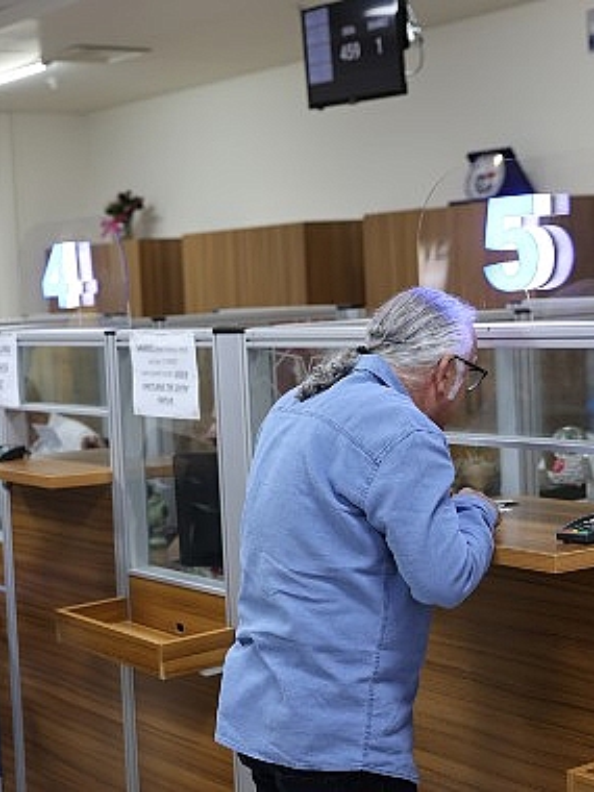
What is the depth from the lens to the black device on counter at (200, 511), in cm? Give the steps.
Edge pixels: (194, 451), (200, 568)
Physical size across the line of sight ≈ 26.5 cm
Apparent size = √((200 − 194)² + (568 − 451)²) = 117 px
Focal length ≈ 1450 px
Distance from the camera = focal length × physical size / apparent size = 1450 × 26.5 / 117 = 328.4 cm
